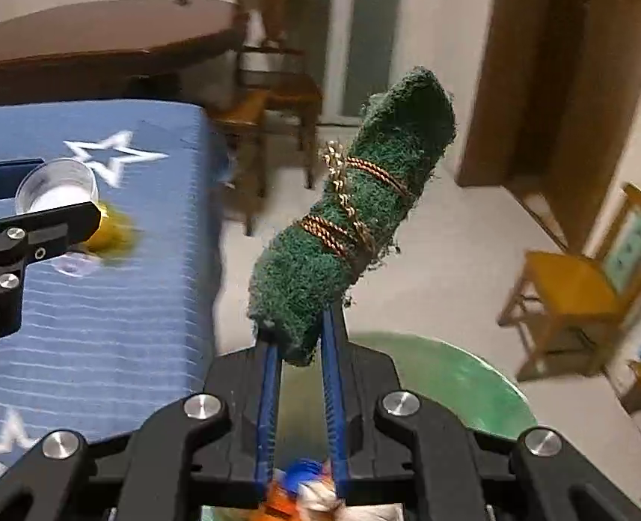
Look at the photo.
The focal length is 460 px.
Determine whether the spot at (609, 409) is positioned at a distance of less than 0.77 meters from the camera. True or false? False
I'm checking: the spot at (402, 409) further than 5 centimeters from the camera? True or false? True
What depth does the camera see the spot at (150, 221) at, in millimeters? Approx. 420 millimeters
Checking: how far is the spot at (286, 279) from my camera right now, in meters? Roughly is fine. Approx. 0.12 meters
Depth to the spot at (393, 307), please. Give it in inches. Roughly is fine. Approx. 54 inches
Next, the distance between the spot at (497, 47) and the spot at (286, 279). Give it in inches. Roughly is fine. Approx. 74 inches
